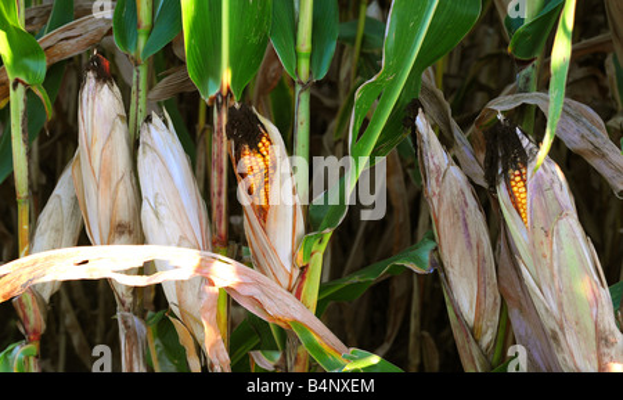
the sunlit husk at [108, 188] est. width: 2.3 inches.
the corn cob at [266, 194] - width: 2.1 inches.
true length of the sunlit husk at [108, 188]: 12.0 inches.
